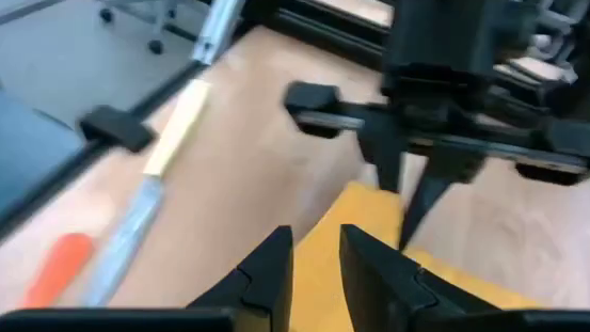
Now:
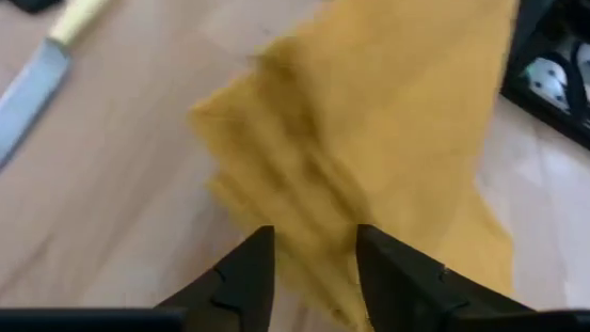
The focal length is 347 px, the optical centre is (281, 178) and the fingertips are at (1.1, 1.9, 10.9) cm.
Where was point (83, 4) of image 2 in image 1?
[170, 143]
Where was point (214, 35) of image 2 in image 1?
[271, 145]
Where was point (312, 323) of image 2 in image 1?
out of view
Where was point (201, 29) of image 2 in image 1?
[260, 142]
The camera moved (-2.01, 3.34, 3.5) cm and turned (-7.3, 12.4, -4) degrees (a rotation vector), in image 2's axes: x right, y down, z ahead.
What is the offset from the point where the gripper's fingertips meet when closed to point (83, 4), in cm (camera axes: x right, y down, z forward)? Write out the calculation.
Same point in image 1: (170, 143)
Lens distortion: small
Without the rotation = (170, 143) rotated by (7.3, -12.4, 4) degrees = (80, 80)
Disparity in y = 80 − 4 = 76 px
Pixels from centre = 80 − 178 = -98 px
Depth = (focal length × move down − pixels from centre × move ahead) / disparity = (347 × 3.34 − (-98) × 3.5) / 76 = (1158.98 − (-343)) / 76 = 1501.98 / 76 = 19.8 cm
Right of the camera ≈ -11.5 cm
Down from the camera ≈ -10.1 cm
Offset = (right, down, depth) − fingertips = (-11.5, -10.1, 19.8) − (1.1, 1.9, 10.9) = (-12.6, -12.0, 8.9) cm
Would closing now pinch that exact spot? no
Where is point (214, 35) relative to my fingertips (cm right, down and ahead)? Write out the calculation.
Same point in image 1: (271, 145)
Lens distortion: small
Without the rotation = (271, 145) rotated by (7.3, -12.4, 4) degrees = (197, 94)
Disparity in y = 94 − 35 = 59 px
Pixels from centre = 94 − 178 = -84 px
Depth = (focal length × move down − pixels from centre × move ahead) / disparity = (347 × 3.34 − (-84) × 3.5) / 59 = (1158.98 − (-294)) / 59 = 1452.98 / 59 = 24.6 cm
Right of the camera = (x − centre x) × depth / focal length = (214 − 281) × 24.6 / 347 = -4.7 cm
Down from the camera = (y − centre y) × depth / focal length = (35 − 178) × 24.6 / 347 = -10.1 cm
Offset = (right, down, depth) − fingertips = (-4.7, -10.1, 24.6) − (1.1, 1.9, 10.9) = (-5.8, -12.0, 13.7) cm
Would closing now pinch that exact spot? no
